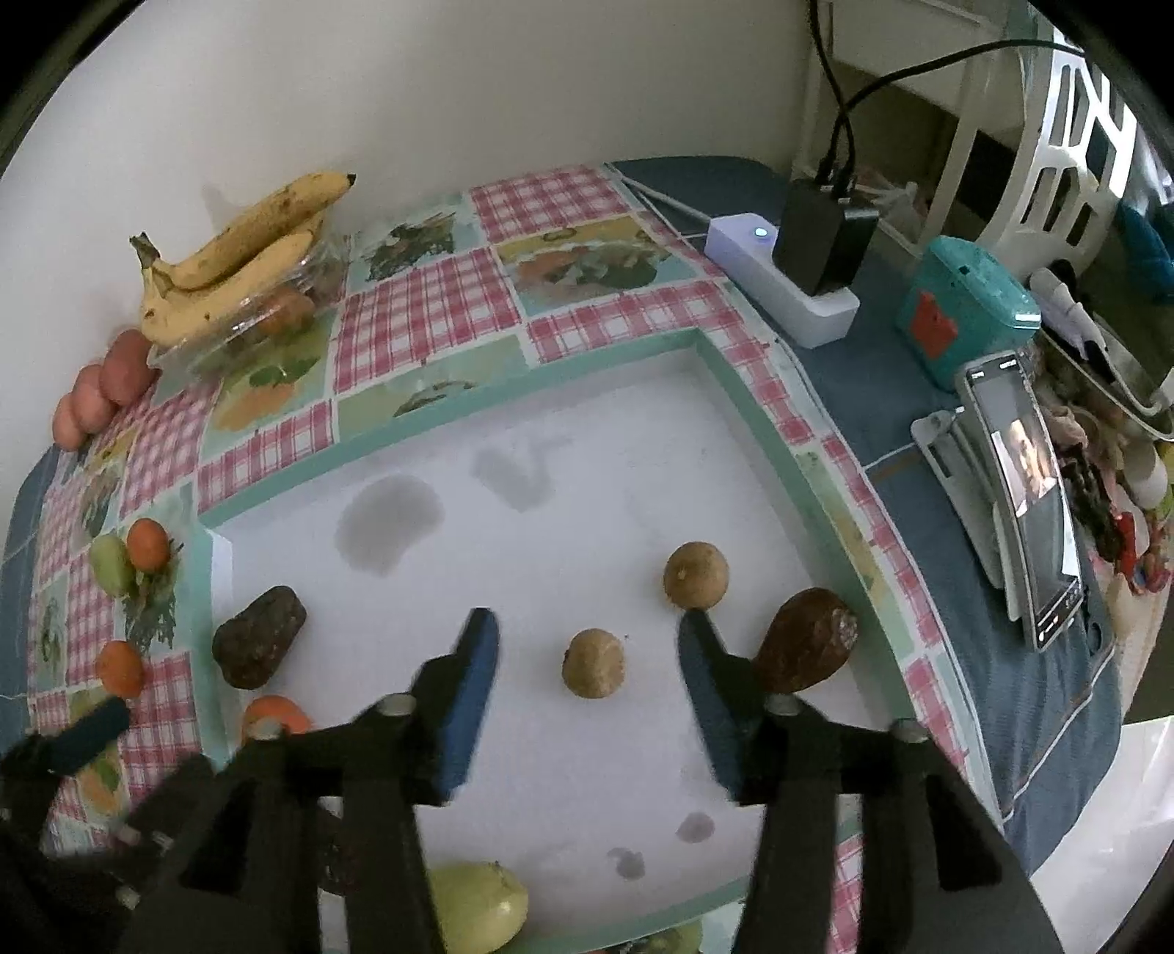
From the image, the width of the small round brown fruit @ (x=593, y=663) is estimated at 0.023 metres.
From the lens, the stand @ (x=970, y=511) is about 0.186 metres away.
Along the camera's viewing axis, the white mat @ (x=588, y=456) is 0.213 metres out.
Measured point to point, the counter @ (x=902, y=412) and the white mat @ (x=588, y=456) are 0.195 metres apart.
